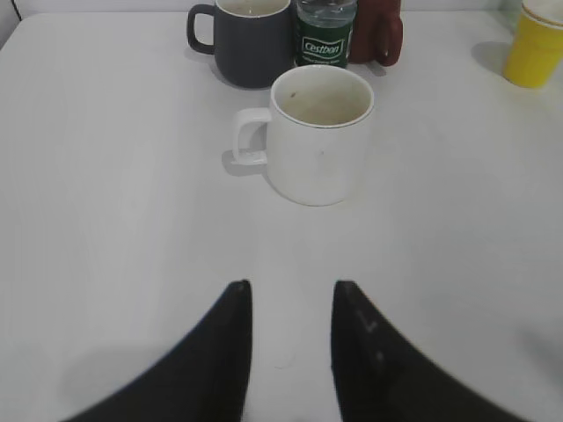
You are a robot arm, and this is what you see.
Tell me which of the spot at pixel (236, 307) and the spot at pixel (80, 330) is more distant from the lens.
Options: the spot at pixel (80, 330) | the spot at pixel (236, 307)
the spot at pixel (80, 330)
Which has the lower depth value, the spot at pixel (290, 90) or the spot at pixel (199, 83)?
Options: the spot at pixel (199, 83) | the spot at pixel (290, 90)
the spot at pixel (290, 90)
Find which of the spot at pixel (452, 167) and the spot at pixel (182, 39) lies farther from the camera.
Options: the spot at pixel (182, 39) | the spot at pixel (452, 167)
the spot at pixel (182, 39)
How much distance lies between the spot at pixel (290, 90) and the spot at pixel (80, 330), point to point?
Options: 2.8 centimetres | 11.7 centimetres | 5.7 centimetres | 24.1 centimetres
24.1 centimetres
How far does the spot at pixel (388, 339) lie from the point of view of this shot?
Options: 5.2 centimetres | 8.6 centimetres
8.6 centimetres
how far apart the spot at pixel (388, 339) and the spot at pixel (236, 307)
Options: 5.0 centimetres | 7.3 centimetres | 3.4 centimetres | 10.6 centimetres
3.4 centimetres
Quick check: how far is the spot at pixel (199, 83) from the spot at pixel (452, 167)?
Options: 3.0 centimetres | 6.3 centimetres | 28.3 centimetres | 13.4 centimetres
28.3 centimetres
